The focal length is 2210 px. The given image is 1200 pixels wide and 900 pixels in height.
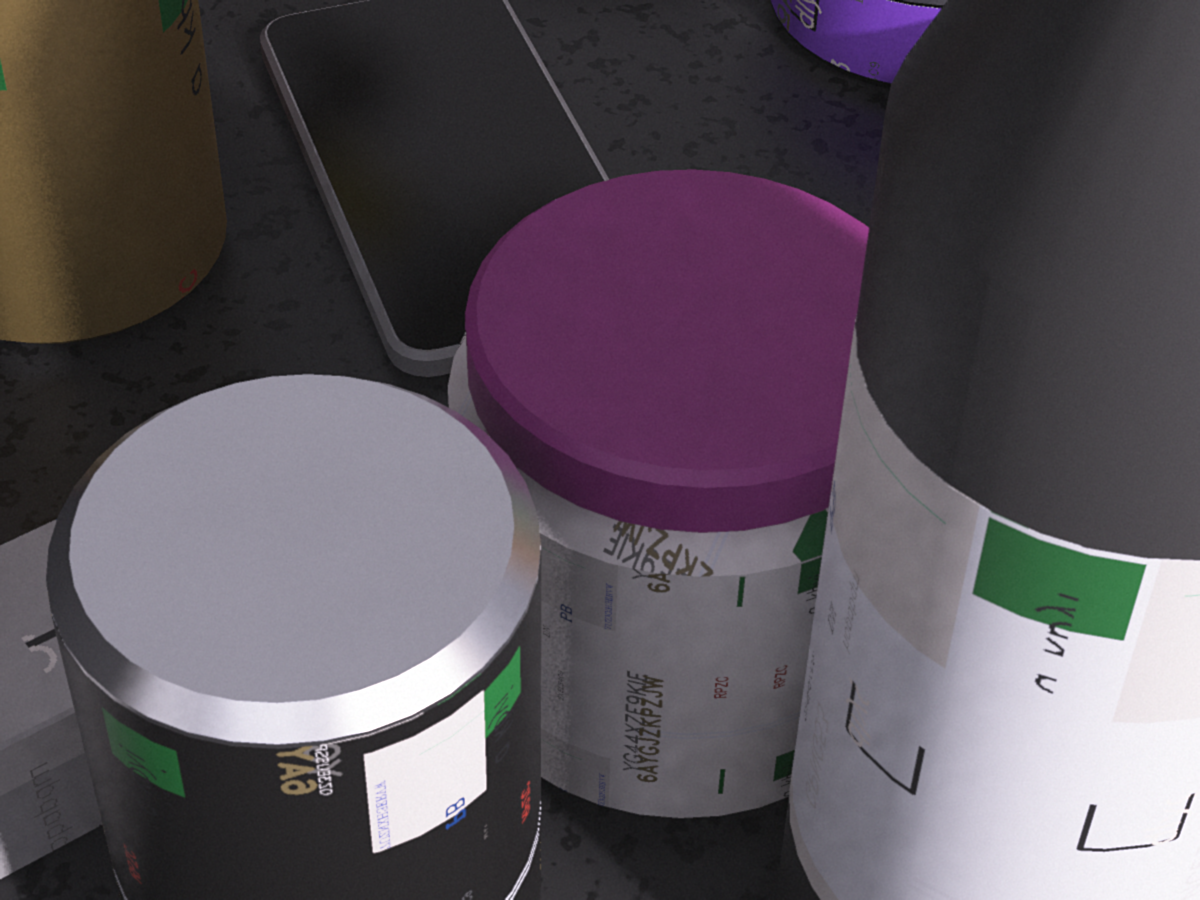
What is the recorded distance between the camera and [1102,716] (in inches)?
11.80

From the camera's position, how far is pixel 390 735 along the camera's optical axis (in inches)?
12.33

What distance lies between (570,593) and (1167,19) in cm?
17.3

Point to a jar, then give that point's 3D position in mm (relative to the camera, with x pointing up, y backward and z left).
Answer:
[670, 469], at (-3, -361, -11)

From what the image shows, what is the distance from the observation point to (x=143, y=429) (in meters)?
0.345

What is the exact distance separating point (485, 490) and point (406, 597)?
24 millimetres

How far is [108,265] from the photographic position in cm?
49.8

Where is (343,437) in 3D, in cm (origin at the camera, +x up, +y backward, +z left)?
(0.2, -34.4, 4.0)

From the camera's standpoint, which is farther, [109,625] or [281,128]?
[281,128]

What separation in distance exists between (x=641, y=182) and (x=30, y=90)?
13.7cm

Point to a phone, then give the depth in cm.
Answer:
(424, 150), 55.8 cm

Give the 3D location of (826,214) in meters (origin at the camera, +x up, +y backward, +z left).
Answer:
(0.043, -0.406, -0.042)

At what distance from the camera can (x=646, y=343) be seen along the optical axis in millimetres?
381

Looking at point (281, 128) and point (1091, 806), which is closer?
point (1091, 806)

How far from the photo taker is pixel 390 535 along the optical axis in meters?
0.330

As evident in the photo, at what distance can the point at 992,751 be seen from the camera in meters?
0.312

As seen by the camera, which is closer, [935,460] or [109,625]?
[935,460]

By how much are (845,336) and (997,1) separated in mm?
130

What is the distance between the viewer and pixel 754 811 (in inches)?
16.92
